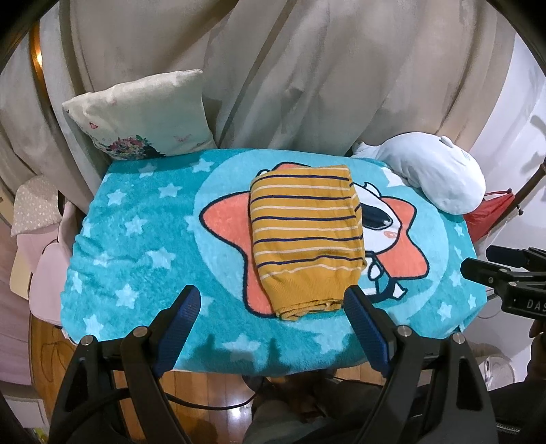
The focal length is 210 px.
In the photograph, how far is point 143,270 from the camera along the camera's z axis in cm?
34.5

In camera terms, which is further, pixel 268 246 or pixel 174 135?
pixel 174 135

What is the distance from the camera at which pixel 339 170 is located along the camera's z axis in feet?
1.285

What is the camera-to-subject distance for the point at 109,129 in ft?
1.045

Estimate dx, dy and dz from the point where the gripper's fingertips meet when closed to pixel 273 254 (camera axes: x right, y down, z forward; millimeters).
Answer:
(2, 6, 218)

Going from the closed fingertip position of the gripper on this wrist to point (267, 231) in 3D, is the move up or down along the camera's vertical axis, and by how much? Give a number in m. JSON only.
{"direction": "up", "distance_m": 0.032}

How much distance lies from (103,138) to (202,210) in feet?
1.038

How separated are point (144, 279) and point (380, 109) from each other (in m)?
0.706

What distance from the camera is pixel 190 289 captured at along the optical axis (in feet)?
0.351

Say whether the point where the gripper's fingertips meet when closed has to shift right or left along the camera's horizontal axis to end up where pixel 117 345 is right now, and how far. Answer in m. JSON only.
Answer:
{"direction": "left", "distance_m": 0.067}

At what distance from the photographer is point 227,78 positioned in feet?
1.230

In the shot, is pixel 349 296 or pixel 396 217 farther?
pixel 396 217

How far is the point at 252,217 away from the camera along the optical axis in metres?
0.381

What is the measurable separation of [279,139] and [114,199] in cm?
47.6

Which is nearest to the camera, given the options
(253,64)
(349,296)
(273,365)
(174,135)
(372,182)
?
(349,296)

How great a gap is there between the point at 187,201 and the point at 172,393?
104.6cm

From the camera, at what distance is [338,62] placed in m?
0.343

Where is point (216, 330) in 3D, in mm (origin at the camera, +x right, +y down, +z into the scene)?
(-93, 167, 314)

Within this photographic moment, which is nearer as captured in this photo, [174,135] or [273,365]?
[273,365]

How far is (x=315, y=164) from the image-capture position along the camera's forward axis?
534 mm

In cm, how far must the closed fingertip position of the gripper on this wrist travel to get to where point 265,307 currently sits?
23.5

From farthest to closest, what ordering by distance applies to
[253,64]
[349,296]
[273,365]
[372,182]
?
[372,182], [253,64], [273,365], [349,296]

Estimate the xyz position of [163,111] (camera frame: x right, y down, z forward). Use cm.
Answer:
(-21.2, -23.1, 32.2)

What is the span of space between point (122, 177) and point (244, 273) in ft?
1.392

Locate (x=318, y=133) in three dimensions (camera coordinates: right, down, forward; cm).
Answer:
(13.0, -27.4, 54.3)

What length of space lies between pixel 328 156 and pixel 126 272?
22.81 inches

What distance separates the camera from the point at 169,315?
84 mm
